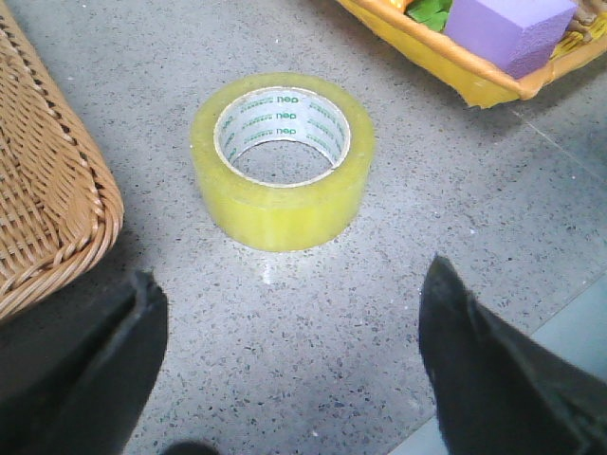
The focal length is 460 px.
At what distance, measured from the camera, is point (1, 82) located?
29.9 centimetres

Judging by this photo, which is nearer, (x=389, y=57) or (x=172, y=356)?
(x=172, y=356)

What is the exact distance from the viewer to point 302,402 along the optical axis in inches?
9.35

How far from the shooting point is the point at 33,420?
0.211 feet

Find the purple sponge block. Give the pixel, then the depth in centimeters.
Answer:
[507, 28], 30.8 centimeters

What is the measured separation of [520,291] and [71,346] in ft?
0.86

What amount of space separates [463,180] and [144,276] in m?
0.27

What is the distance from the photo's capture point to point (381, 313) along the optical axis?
0.873 feet

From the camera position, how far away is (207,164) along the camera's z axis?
263 millimetres

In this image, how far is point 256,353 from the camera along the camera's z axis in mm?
251

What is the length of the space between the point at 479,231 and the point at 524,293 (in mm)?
46

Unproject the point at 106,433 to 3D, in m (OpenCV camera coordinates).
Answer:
(-0.035, 0.041, 0.084)

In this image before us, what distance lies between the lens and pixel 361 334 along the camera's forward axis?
25.9 cm

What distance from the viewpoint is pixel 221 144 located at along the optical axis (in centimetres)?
28.6

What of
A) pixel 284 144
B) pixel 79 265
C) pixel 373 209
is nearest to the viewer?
pixel 79 265

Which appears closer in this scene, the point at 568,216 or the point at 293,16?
the point at 568,216

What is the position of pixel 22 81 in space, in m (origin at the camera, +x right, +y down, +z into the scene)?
(-0.164, -0.073, 0.273)

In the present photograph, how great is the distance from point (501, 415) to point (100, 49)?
0.41 meters
